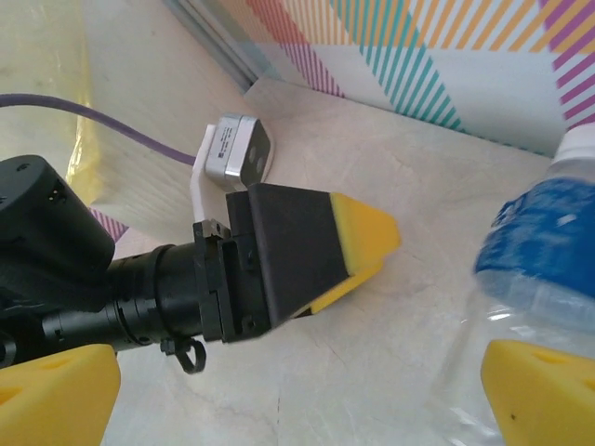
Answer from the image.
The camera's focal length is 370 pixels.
Estimate the camera's range to the point at (325,263). (Unit: m) Round it. Answer: approx. 0.14m
Is the point at (474,340) less than 0.5m out from the lens? Answer: yes
Seen from the camera, which is farther off, the point at (352,267) or the point at (572,38)? Answer: the point at (572,38)
How much more depth does the point at (218,298) have than the point at (500,414) (m)? Round it. Answer: approx. 0.08m
Measure the straight-line distance from the point at (572,38) to the point at (325,263). (Unit: m) Round it. Answer: approx. 0.16m
How far is the point at (333,252) from where the picture was taken (m)? Round it. Answer: approx. 0.15m
